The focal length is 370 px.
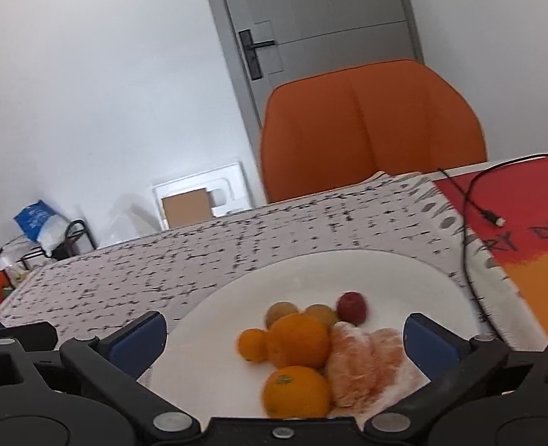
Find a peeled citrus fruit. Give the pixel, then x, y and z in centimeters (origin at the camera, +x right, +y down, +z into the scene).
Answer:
[367, 366], at (5.1, 7.9, 19.0)

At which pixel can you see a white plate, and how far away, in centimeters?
(397, 276), 26.0 centimeters

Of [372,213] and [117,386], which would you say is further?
[372,213]

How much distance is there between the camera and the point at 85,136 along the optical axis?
1.734m

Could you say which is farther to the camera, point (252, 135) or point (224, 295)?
point (252, 135)

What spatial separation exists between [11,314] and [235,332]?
40.6cm

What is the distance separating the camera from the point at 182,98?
1658mm

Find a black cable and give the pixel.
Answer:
(465, 229)

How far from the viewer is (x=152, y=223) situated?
72.45 inches

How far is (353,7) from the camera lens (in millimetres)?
1461

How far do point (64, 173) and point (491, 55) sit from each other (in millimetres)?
2056

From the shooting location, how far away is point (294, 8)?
1.475 metres

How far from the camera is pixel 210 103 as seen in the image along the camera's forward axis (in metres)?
1.666

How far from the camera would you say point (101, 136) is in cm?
173.5

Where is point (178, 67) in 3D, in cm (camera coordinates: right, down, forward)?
(-45.0, -72.7, 159.8)

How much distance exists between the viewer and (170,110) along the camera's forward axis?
168.4 centimetres

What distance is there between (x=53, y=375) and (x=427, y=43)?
1763 millimetres

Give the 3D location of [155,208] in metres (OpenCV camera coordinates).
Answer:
(-0.619, -0.076, 1.877)

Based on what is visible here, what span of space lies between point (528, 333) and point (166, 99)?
1748mm
